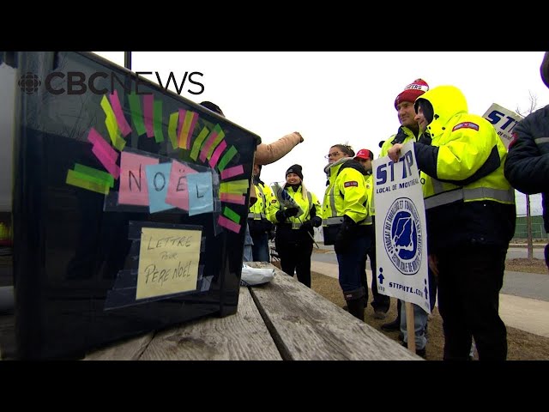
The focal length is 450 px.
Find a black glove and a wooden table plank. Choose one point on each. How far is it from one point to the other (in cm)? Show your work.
Black glove: at (345, 235), depth ≈ 257.7 cm
Wooden table plank: at (319, 325), depth ≈ 97.6 cm
Difference in the image plane ≈ 31.9 cm
Depth difference = 257.7 - 97.6 = 160.1 cm
Total distance = sqrt(difference in the image plane^2 + depth difference^2) = sqrt(31.9^2 + 160.1^2) = 163.2 cm
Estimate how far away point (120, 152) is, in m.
0.79
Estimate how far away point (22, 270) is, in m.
0.67
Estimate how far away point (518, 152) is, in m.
1.32
